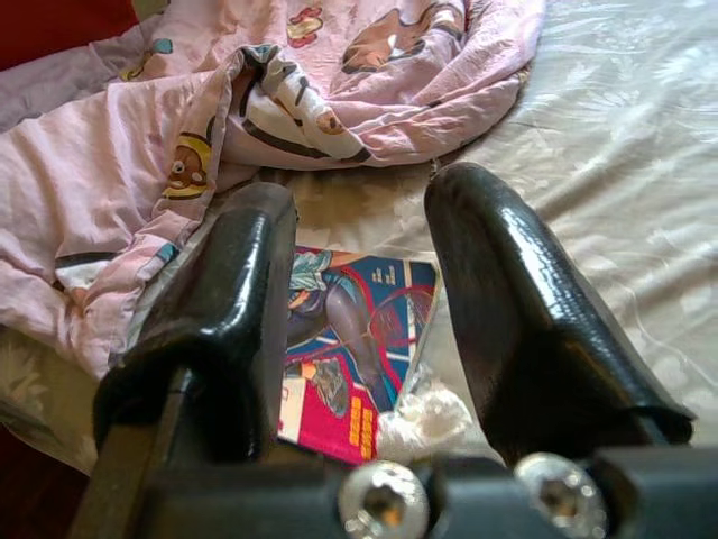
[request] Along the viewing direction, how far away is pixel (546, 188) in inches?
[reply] 15.7 inches
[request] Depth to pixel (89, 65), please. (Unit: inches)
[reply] 29.1 inches
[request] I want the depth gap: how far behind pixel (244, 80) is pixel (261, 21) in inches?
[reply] 10.5 inches
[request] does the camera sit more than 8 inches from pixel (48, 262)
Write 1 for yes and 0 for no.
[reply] 1
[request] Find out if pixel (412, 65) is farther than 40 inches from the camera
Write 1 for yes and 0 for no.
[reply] 0
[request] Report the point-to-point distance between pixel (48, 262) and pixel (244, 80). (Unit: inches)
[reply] 9.8 inches
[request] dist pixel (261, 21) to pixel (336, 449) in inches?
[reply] 27.0 inches
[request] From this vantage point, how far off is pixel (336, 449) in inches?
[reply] 10.8 inches
